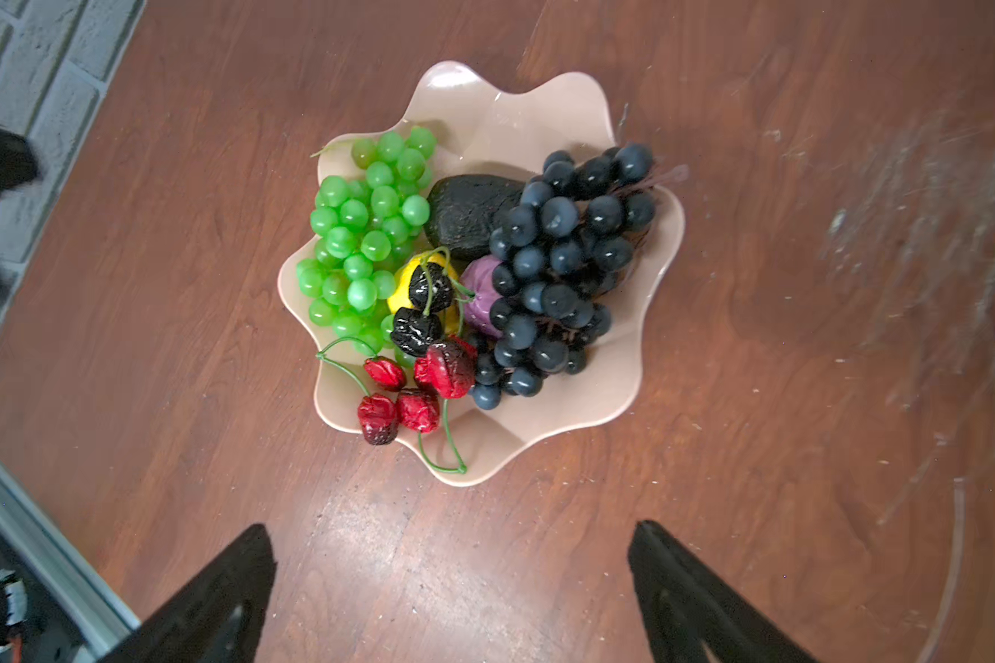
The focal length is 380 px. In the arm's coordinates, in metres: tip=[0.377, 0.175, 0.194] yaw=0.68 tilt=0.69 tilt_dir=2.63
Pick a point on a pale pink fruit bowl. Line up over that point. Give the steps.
Pale pink fruit bowl: at (575, 419)
Where the gripper would land: (514, 460)
Offset right in the image ≈ 0.034 m
Offset up in the image ≈ 0.021 m
Image right, in the arm's axes = (cos(yaw), sin(yaw)) = (cos(0.68), sin(0.68)) = (0.778, 0.629)
Image up, in the arm's axes = (-sin(yaw), cos(yaw)) = (-0.629, 0.778)
Move = offset right · image right + offset up · image up = 0.034 · (0.778, 0.629) + 0.021 · (-0.629, 0.778) = (0.013, 0.038) m
New position = tip + move = (0.377, 0.175) + (0.013, 0.038) = (0.390, 0.213) m
Distance to move = √(0.013² + 0.038²) = 0.040 m
Already lined up (within 0.02 m)? 0.040 ≥ 0.02, so no
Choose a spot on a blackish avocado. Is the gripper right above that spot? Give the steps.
Blackish avocado: at (470, 206)
Where the gripper would land: (514, 460)
Offset right in the image ≈ -0.023 m
Offset up in the image ≈ 0.148 m
Image right, in the arm's axes = (cos(yaw), sin(yaw)) = (cos(0.68), sin(0.68)) = (0.778, 0.629)
Image up, in the arm's axes = (-sin(yaw), cos(yaw)) = (-0.629, 0.778)
Move = offset right · image right + offset up · image up = -0.023 · (0.778, 0.629) + 0.148 · (-0.629, 0.778) = (-0.111, 0.101) m
New position = tip + move = (0.377, 0.175) + (-0.111, 0.101) = (0.266, 0.276) m
Distance to move = √((-0.111)² + 0.101²) = 0.150 m
Lined up (within 0.02 m)? 0.150 ≥ 0.02, so no
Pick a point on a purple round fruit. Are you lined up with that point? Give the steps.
Purple round fruit: at (479, 297)
Where the gripper would land: (514, 460)
Offset right in the image ≈ -0.020 m
Offset up in the image ≈ 0.090 m
Image right, in the arm's axes = (cos(yaw), sin(yaw)) = (cos(0.68), sin(0.68)) = (0.778, 0.629)
Image up, in the arm's axes = (-sin(yaw), cos(yaw)) = (-0.629, 0.778)
Move = offset right · image right + offset up · image up = -0.020 · (0.778, 0.629) + 0.090 · (-0.629, 0.778) = (-0.072, 0.057) m
New position = tip + move = (0.377, 0.175) + (-0.072, 0.057) = (0.305, 0.232) m
Distance to move = √((-0.072)² + 0.057²) = 0.092 m
Lined up (within 0.02 m)? 0.092 ≥ 0.02, so no
